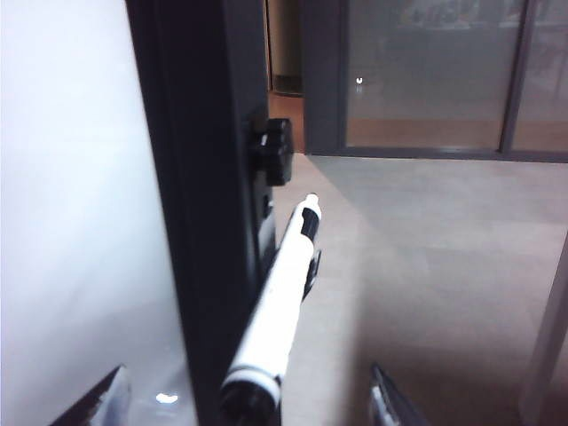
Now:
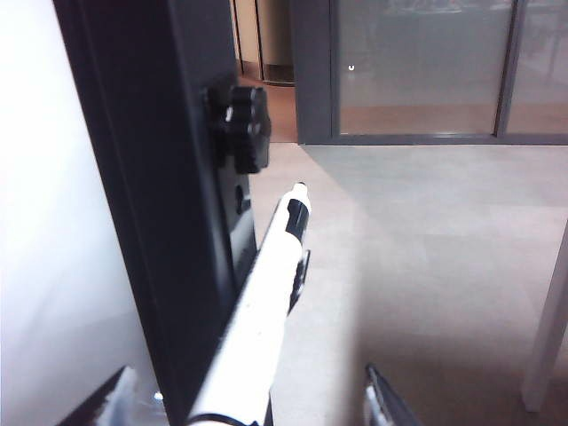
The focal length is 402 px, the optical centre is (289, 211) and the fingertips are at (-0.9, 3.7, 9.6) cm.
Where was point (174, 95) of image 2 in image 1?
[225, 125]
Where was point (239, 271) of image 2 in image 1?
[263, 264]
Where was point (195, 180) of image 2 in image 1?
[235, 190]
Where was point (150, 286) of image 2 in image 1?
[191, 274]
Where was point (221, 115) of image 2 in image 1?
[257, 140]
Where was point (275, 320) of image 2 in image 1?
[291, 305]
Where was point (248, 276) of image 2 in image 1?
[269, 269]
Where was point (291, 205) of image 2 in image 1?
[305, 213]
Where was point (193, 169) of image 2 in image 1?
[234, 181]
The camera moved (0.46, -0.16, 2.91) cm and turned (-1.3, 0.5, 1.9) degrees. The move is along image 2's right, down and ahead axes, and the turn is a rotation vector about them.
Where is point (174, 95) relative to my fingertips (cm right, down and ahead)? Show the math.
Match in image 1: (225, 125)
Lens distortion: small
With the camera's turn undone = (225, 125) rotated by (1.3, -0.5, -1.9) degrees = (218, 118)
Shift in x = 218 - 174 = 44 px
Pixels from centre = 218 - 289 = -71 px
Depth = (focal length * move right - pixels from centre * move ahead) / shift = (402 * 0.46 - (-71) * 2.91) / 44 = (184.92 - (-206.61)) / 44 = 391.53 / 44 = 8.9 cm
Right of the camera = (x - centre x) * depth / focal length = (174 - 289) * 8.9 / 402 = -2.5 cm
Down from the camera = (y - centre y) * depth / focal length = (95 - 211) * 8.9 / 402 = -2.6 cm
Offset = (right, down, depth) - fingertips = (-2.5, -2.6, 8.9) - (-0.9, 3.7, 9.6) = (-1.6, -6.3, -0.7) cm
Would the fingertips close on that exact spot? no
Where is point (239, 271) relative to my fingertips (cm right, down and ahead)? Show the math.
Match in image 1: (263, 264)
Lens distortion: small
With the camera's turn undone = (263, 264) rotated by (1.3, -0.5, -1.9) degrees = (261, 256)
Shift in x = 261 - 239 = 22 px
Pixels from centre = 261 - 289 = -28 px
Depth = (focal length * move right - pixels from centre * move ahead) / shift = (402 * 0.46 - (-28) * 2.91) / 22 = (184.92 - (-81.48)) / 22 = 266.4 / 22 = 12.1 cm
Right of the camera = (x - centre x) * depth / focal length = (239 - 289) * 12.1 / 402 = -1.5 cm
Down from the camera = (y - centre y) * depth / focal length = (271 - 211) * 12.1 / 402 = 1.8 cm
Offset = (right, down, depth) - fingertips = (-1.5, 1.8, 12.1) - (-0.9, 3.7, 9.6) = (-0.6, -1.9, 2.5) cm
Would the fingertips close on that exact spot? no
